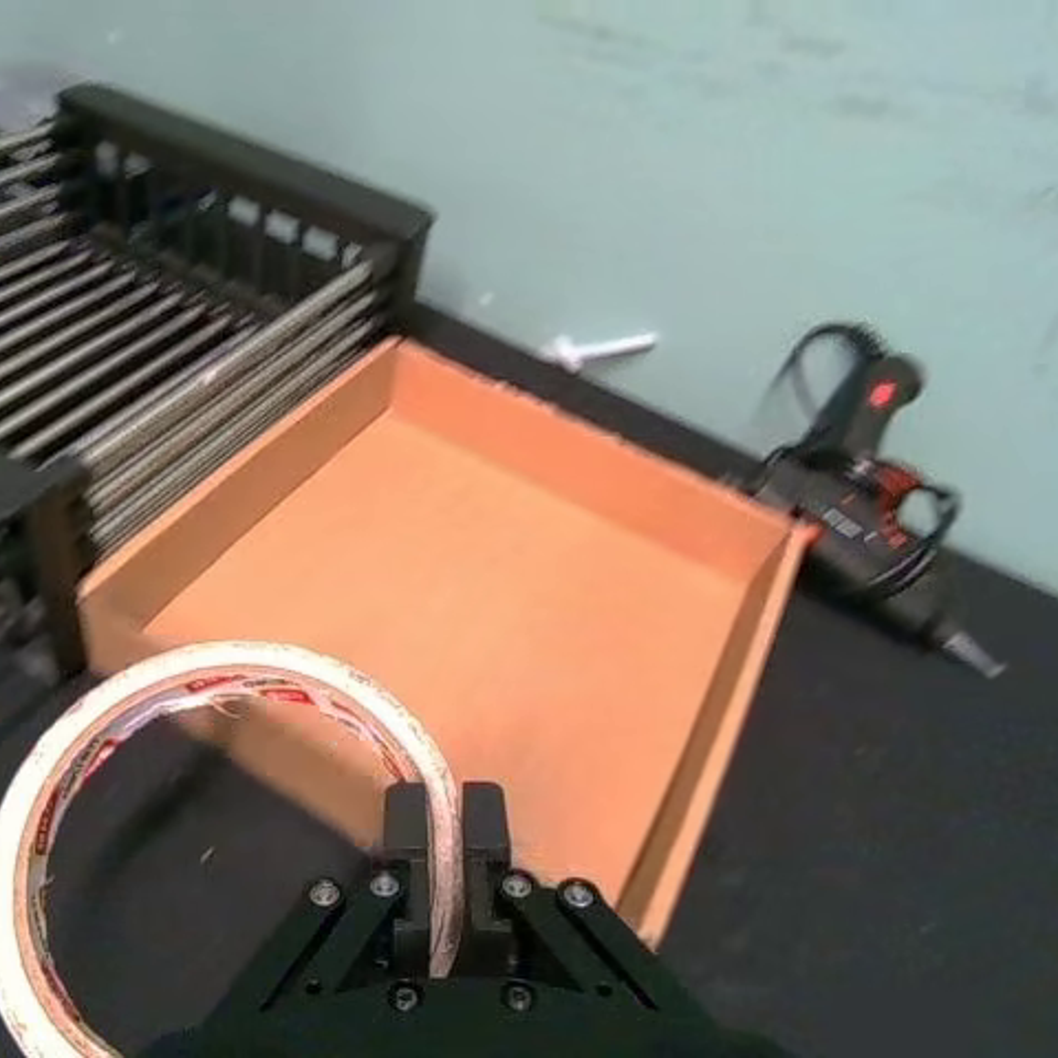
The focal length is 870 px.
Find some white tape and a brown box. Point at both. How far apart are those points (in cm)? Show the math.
White tape: at (14, 843), depth ≈ 16.3 cm
Brown box: at (556, 594), depth ≈ 35.9 cm
Offset across the image ≈ 13.9 cm
Depth offset = 35.9 - 16.3 = 19.6 cm
Total distance = sqrt(offset across the image^2 + depth offset^2) = sqrt(13.9^2 + 19.6^2) = 24.0 cm
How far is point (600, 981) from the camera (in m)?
0.136
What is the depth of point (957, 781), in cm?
32.2
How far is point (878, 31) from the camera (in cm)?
34.1
